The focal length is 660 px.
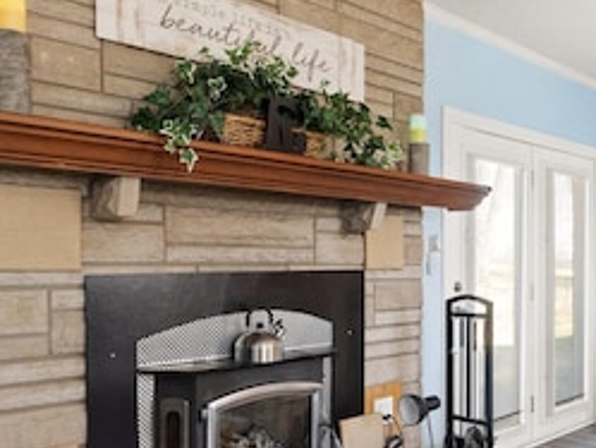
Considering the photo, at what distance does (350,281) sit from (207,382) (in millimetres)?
906

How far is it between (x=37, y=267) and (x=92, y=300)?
199 mm

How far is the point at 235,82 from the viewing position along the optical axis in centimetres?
234

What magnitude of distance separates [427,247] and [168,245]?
152 cm

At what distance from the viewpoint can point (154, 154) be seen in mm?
2057

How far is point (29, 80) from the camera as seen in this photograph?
6.52 ft

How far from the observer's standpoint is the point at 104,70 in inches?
91.2

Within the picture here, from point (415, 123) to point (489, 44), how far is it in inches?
48.4

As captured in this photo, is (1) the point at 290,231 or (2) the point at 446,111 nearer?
(1) the point at 290,231

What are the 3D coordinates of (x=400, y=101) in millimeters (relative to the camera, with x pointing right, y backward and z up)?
(522, -3276, 594)

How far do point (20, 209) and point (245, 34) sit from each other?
110 cm

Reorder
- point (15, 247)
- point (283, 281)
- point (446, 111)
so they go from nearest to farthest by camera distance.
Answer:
point (15, 247) < point (283, 281) < point (446, 111)

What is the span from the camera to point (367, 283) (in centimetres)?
300

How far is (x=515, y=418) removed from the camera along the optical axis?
158 inches

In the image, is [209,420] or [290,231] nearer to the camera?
[209,420]

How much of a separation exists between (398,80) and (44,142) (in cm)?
188

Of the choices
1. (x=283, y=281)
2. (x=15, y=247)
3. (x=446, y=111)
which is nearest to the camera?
(x=15, y=247)

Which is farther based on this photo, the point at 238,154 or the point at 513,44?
the point at 513,44

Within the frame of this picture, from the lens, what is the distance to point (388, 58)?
3221mm

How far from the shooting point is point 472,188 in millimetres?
3110

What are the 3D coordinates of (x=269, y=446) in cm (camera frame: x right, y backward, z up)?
(-10, -252, -86)

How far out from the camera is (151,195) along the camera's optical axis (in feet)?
7.69

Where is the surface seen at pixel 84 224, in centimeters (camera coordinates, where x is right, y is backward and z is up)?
(-67, -221, -1)
